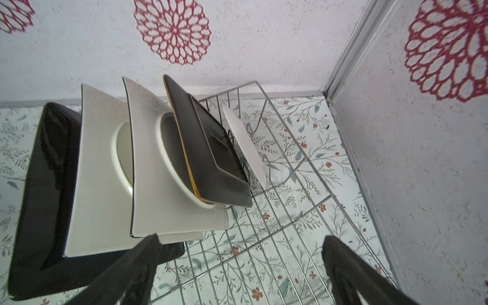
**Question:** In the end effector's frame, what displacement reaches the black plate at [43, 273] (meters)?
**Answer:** Left 0.174 metres, down 0.073 metres, forward 0.028 metres.

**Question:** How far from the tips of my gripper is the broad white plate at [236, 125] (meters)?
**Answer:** ~0.211 metres.

